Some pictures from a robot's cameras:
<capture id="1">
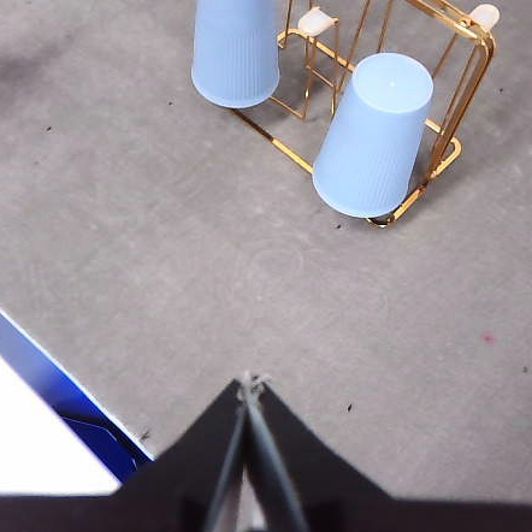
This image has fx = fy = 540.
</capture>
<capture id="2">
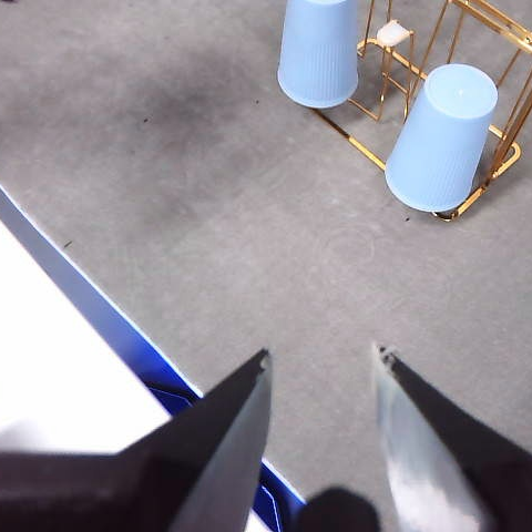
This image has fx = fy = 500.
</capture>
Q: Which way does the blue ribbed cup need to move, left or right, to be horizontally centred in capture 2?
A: Left.
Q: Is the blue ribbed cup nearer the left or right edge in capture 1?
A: Right.
